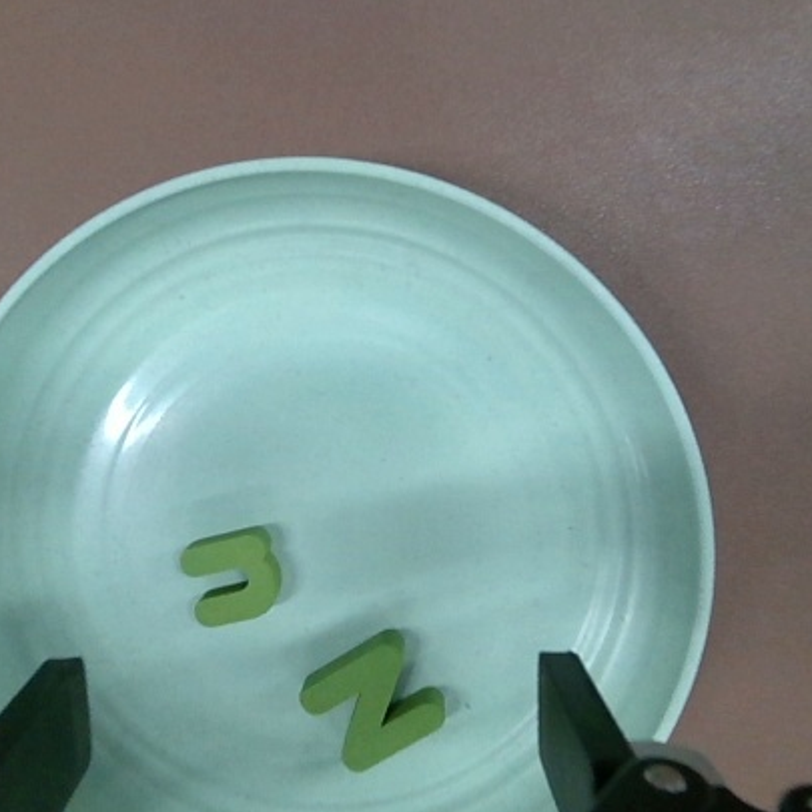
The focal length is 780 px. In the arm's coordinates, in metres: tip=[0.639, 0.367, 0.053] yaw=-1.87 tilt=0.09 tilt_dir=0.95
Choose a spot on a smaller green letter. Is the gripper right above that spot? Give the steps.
Smaller green letter: at (261, 578)
Going straight down, the gripper lands at: (342, 584)
Error right in the image ~ -0.021 m
Error up in the image ~ 0.004 m
Image right, in the arm's axes = (cos(yaw), sin(yaw)) = (cos(-1.87), sin(-1.87)) = (-0.295, -0.956)
Image up, in the arm's axes = (-sin(yaw), cos(yaw)) = (0.956, -0.295)
Move = error right * image right + error up * image up = -0.021 * (-0.295, -0.956) + 0.004 * (0.956, -0.295) = (0.010, 0.019) m
Target = tip + move = (0.639, 0.367) + (0.010, 0.019) = (0.649, 0.386) m
Length of the move = sqrt(0.010**2 + 0.019**2) = 0.021 m
Lined up (within 0.02 m)? 0.021 >= 0.02, so no
